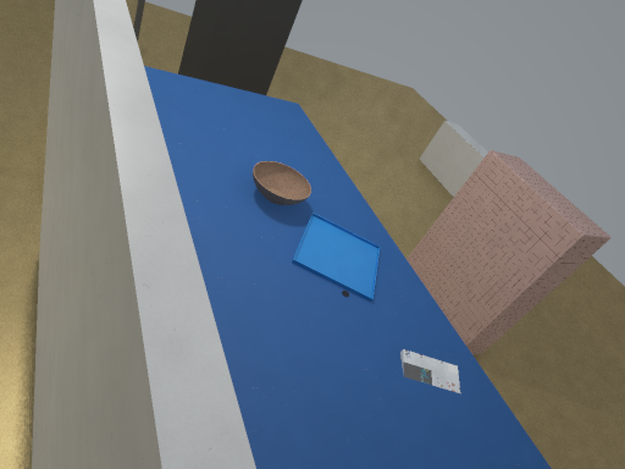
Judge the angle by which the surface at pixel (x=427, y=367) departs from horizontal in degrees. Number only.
13
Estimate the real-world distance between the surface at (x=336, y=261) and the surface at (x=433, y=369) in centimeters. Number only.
34
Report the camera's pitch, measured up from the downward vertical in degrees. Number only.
56
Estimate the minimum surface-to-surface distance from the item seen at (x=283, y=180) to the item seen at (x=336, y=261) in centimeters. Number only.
5
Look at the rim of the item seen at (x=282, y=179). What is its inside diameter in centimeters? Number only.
16
